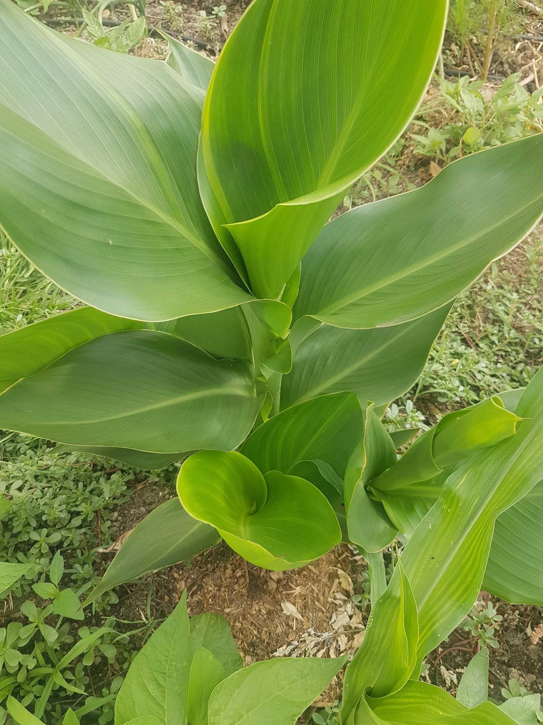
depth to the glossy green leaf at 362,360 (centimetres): 71.7
